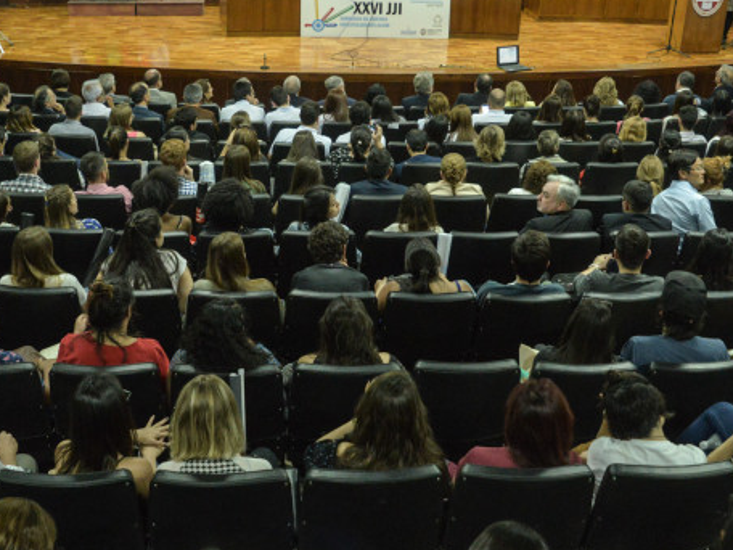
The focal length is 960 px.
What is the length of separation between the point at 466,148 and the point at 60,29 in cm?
752

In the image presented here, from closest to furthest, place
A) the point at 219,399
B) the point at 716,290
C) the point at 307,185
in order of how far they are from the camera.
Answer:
the point at 219,399, the point at 716,290, the point at 307,185

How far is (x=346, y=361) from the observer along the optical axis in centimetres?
369

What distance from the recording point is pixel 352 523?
9.75 ft

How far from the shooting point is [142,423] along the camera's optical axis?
373cm

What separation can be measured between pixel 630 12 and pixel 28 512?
13.4 meters

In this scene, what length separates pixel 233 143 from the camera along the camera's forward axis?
632 centimetres

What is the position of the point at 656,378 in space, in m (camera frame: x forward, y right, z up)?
(3.67, 1.07, -0.38)

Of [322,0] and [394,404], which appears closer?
[394,404]

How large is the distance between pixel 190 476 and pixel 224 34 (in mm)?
10335

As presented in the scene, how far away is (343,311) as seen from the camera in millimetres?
3659

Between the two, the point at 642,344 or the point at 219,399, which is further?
the point at 642,344

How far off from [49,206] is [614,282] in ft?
9.19

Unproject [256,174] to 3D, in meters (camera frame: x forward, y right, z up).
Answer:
(6.24, -0.72, 0.66)

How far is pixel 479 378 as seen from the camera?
12.1ft

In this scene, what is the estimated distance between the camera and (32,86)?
10741 millimetres

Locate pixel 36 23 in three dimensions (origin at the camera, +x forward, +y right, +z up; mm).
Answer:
(12762, -4513, 3437)

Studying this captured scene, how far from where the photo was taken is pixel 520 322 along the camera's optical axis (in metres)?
4.43

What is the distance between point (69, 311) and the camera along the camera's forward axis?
4.26 meters

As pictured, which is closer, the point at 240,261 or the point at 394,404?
the point at 394,404

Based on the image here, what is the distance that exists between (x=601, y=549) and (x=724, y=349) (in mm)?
1140

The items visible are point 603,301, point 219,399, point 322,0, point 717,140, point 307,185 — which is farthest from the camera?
point 322,0

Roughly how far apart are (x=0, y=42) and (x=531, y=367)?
30.3 feet
